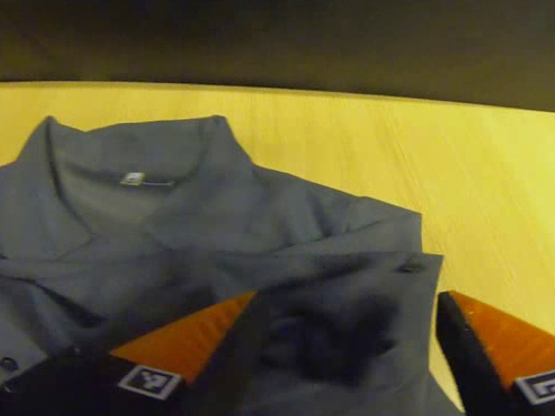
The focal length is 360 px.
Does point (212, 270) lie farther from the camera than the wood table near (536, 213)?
No.
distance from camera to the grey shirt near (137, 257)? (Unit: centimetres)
24.5 centimetres.
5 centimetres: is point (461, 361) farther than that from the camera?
Yes.
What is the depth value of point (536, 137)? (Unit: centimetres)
34.5 centimetres.
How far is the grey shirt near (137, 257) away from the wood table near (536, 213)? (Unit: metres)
0.354 metres.
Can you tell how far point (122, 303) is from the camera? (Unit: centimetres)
22.5 centimetres.
